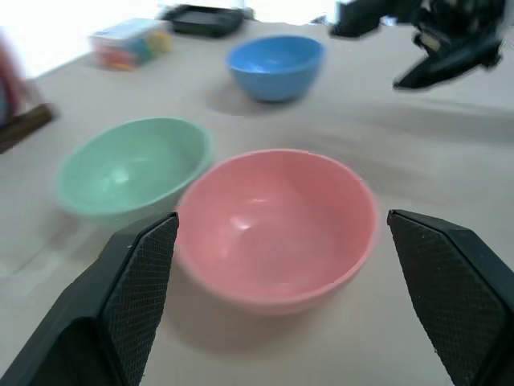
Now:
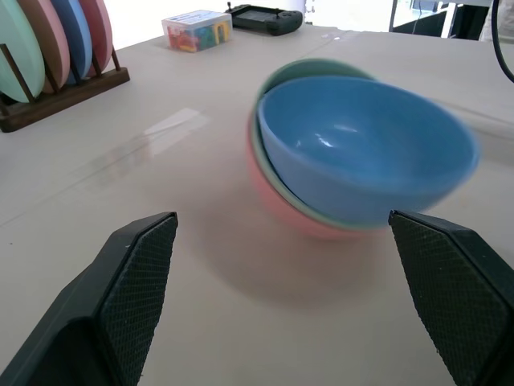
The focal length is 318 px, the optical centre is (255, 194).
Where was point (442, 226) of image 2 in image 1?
on the gripper
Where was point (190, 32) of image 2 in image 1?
[123, 48]
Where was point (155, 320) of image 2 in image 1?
on the gripper
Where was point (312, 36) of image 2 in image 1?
[257, 34]
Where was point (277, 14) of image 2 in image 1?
[217, 14]
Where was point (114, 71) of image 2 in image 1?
[36, 110]
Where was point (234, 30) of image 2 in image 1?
[175, 37]
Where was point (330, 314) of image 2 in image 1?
out of view
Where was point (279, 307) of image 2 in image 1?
out of view
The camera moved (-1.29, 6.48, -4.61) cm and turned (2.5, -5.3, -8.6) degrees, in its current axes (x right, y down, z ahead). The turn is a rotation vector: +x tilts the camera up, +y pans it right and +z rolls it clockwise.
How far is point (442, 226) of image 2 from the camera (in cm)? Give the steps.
In image 1: it moves with the camera, so can't triangulate
Depth by eye ~ 7.7 cm
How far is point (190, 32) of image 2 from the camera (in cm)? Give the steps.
In image 1: (123, 48)
Lens distortion: small
Corrected for the turn = (123, 48) rotated by (-2.5, 5.3, 8.6) degrees = (179, 54)
Parallax in y = 54 - 32 = 22 px
Pixels from centre = 54 - 194 = -140 px
Depth = (focal length * move down - pixels from centre * move ahead) / parallax = (318 * 6.48 - (-140) * (-4.61)) / 22 = (2060.64 - 645.4) / 22 = 1415.24 / 22 = 64.3 cm
